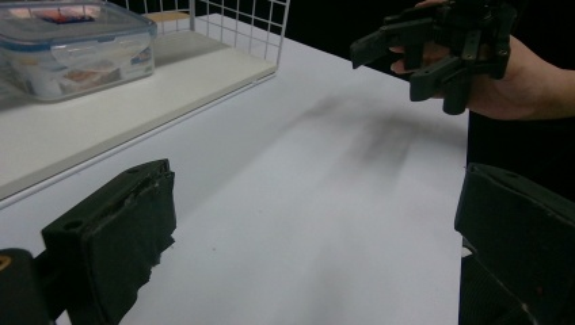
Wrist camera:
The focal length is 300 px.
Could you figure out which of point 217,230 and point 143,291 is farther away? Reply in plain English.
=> Point 217,230 is further.
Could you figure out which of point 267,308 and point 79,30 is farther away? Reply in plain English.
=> Point 79,30 is further.
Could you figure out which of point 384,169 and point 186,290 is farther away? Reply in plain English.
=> Point 384,169 is further.
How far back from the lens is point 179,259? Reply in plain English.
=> The depth is 16.9 centimeters.
